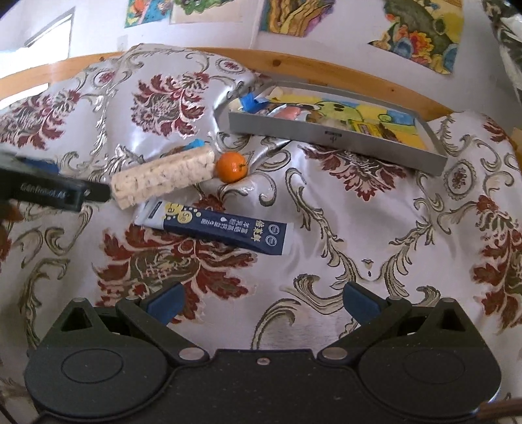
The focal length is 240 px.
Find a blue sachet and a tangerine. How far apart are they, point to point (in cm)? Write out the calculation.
Blue sachet: pixel (225, 230), depth: about 25.1 cm
Tangerine: pixel (232, 167), depth: about 27.0 cm
Difference across the image: about 7.1 cm
Depth difference = 27.0 - 25.1 = 1.9 cm
Total distance = sqrt(difference across the image^2 + depth difference^2) = sqrt(7.1^2 + 1.9^2) = 7.3 cm
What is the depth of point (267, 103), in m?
0.45
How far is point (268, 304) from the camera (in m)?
0.18
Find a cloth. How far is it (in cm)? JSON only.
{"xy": [359, 228], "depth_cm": 26.3}
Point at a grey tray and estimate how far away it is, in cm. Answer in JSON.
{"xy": [326, 139], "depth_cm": 33.2}
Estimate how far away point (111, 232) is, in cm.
22.9
